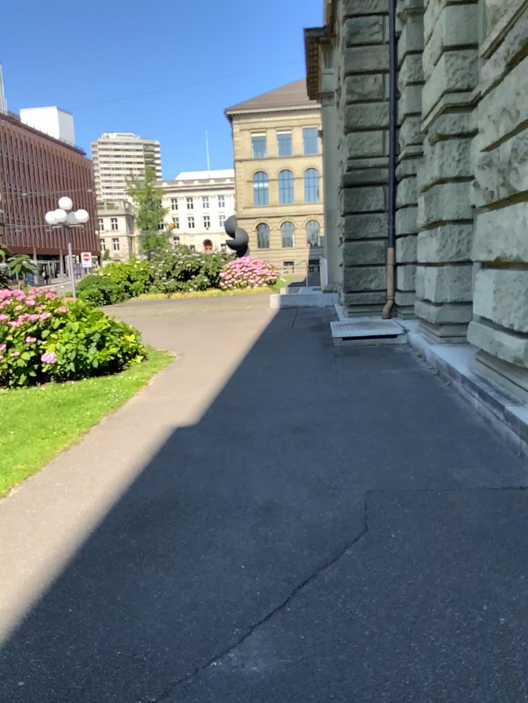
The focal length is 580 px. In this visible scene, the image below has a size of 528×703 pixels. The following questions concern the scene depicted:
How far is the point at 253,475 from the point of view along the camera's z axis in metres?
3.96

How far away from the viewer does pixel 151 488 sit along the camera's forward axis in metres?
3.83

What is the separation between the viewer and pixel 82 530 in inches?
130

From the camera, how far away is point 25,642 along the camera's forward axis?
2.35 meters

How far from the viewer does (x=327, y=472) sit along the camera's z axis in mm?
3949

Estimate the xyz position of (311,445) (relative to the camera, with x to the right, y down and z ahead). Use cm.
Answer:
(37, 78, 450)

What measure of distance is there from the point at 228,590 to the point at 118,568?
605 mm

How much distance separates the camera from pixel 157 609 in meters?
2.52

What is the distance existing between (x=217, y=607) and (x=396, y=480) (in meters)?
1.64

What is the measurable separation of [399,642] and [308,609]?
0.41 meters

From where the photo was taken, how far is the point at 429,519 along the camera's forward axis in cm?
320

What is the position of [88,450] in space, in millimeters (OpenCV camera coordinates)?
(-1434, 876, 4758)

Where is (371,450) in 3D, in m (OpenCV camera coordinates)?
(0.81, 0.79, 4.31)

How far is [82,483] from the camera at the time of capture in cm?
402

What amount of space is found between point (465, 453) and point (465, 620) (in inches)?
76.9

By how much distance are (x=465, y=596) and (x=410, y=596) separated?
0.23 metres

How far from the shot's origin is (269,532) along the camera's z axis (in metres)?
3.15
